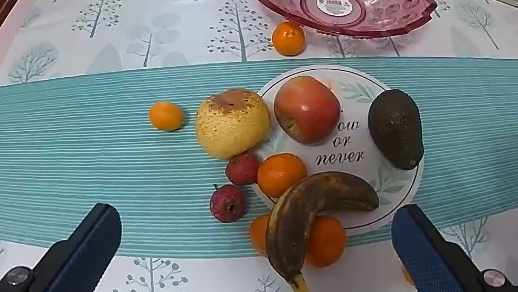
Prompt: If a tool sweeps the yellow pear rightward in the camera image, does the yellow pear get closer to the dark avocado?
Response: Yes

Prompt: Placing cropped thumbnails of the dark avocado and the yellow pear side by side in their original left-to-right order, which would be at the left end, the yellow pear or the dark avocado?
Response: The yellow pear

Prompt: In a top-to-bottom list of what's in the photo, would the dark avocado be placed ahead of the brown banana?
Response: Yes

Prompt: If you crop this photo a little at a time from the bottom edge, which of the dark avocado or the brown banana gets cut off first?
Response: The brown banana

